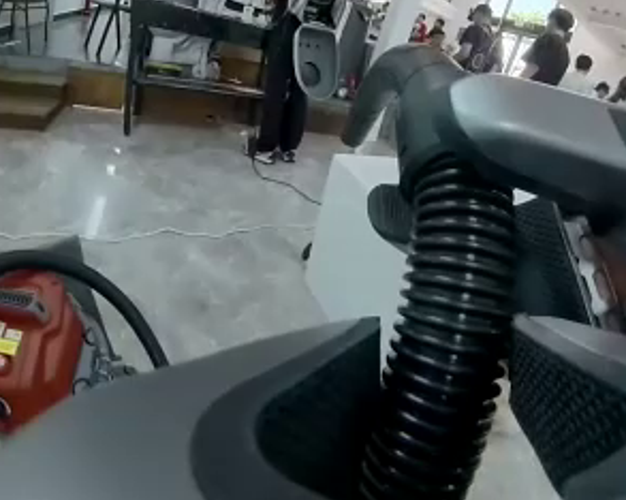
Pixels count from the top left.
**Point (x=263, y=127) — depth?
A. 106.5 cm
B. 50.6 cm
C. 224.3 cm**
C

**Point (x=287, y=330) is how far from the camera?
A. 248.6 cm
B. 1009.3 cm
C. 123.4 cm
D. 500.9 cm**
C

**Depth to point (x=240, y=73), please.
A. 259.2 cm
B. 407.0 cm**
A

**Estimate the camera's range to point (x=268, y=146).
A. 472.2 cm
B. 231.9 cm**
B

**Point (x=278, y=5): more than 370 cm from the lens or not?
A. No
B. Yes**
A

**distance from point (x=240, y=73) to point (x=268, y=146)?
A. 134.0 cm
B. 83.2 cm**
B

